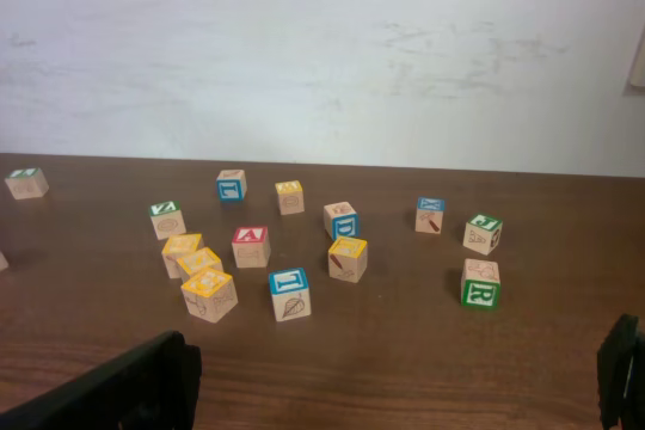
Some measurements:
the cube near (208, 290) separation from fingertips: 266 millimeters
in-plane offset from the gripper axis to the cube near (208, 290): 142 millimeters to the left / 119 millimeters down
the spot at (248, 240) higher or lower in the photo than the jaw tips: higher
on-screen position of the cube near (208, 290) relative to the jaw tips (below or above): above
